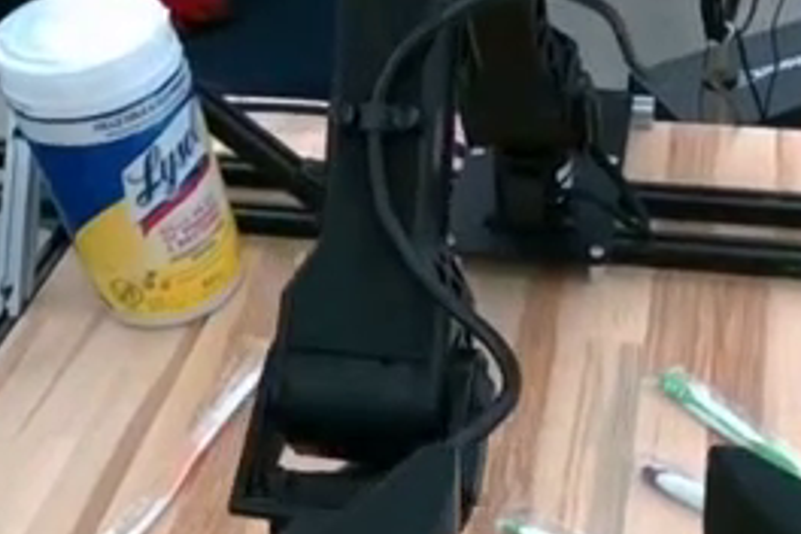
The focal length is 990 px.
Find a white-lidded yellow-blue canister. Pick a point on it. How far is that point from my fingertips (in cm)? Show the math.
Where the fingertips would meet: pixel (584, 483), depth ≈ 10.9 cm
White-lidded yellow-blue canister: pixel (86, 56), depth ≈ 56.9 cm
Ahead = object depth − fingertip depth = 56.9 − 10.9 = 46.0 cm
Right of the fingertips ≈ -24.4 cm
Down from the fingertips ≈ -16.9 cm
Straight-line distance = √(ahead² + right² + down²) = √(46.0² + (-24.4)² + (-16.9)²) = 54.7 cm
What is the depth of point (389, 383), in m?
0.34
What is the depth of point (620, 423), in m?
0.62
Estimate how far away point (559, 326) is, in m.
0.68
